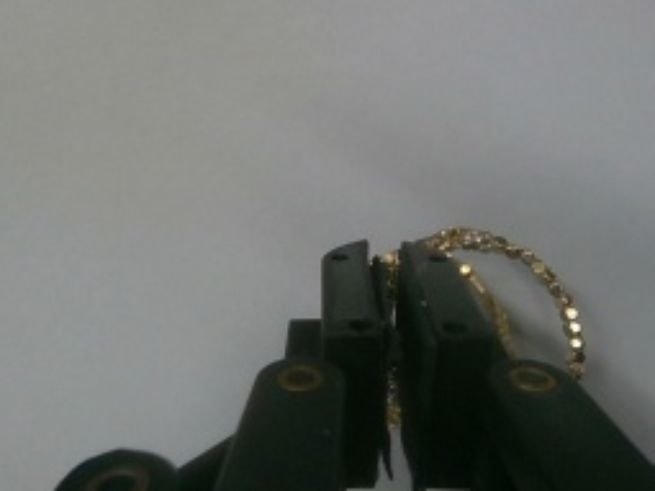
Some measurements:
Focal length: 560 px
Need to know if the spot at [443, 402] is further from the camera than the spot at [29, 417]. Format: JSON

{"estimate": false}

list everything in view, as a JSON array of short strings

["black gripper", "gold beaded chain loop", "plain light grey surface"]

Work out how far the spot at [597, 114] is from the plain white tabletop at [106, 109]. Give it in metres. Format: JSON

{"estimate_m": 0.149}

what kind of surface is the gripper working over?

It's a plain, pale grey or white surface with no visible pattern.

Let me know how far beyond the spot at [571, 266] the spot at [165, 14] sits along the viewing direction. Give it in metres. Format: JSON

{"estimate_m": 0.064}

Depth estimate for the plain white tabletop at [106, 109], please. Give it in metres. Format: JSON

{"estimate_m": 0.183}

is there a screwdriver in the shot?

No, no screwdriver.

